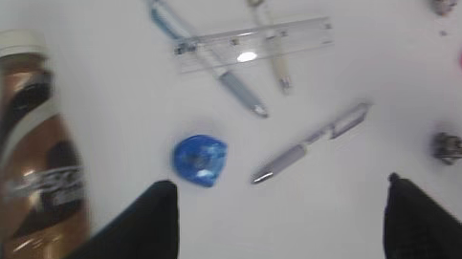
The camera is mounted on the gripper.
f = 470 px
Scanning this photo from bottom to top, which do you reach first, the brown coffee bottle at <34, 183> or the white cap at <11, 42>?
=> The brown coffee bottle.
If something struck the brown coffee bottle at <34, 183> on its right as seen in the photo, would the brown coffee bottle at <34, 183> move toward the edge or the middle of the frame?
=> The edge.
Treating the picture as a map oriented with north at the top, which is further south: the white cap at <11, 42> or the brown coffee bottle at <34, 183>?
=> The brown coffee bottle.
Imagine wiping the image blank with a sideways stroke beginning at the left border. Does the white cap at <11, 42> vanish ahead of the centre point?
=> Yes.
